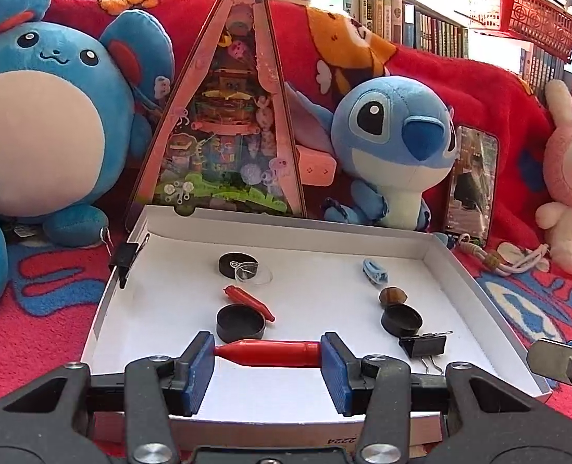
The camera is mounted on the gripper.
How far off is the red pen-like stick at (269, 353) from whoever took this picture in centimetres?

14.7cm

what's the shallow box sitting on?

A red and blue patterned plush fabric

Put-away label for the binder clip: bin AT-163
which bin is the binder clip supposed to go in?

The binder clip goes in bin AT-163.

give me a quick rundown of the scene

A gripper with blue fingertips has a red item between them, over a shallow white box with a few small objects in it. Blue plush toys, a pink triangular case with tiny figures and a propped-up phone stand behind the box. Red fabric covers the background, with rows of books further back.

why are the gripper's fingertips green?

They aren't green, the fingertips are blue.

